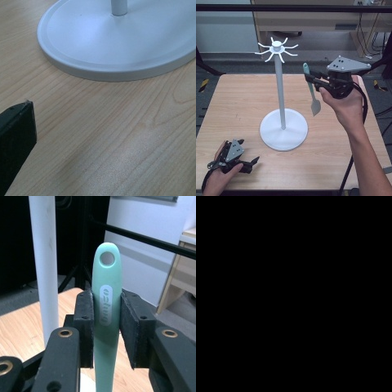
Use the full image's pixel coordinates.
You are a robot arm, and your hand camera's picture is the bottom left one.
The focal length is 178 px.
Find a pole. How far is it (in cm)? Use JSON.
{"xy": [45, 265], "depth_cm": 15.6}
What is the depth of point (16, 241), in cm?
136.0
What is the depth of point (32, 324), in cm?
55.4
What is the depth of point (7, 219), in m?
1.234
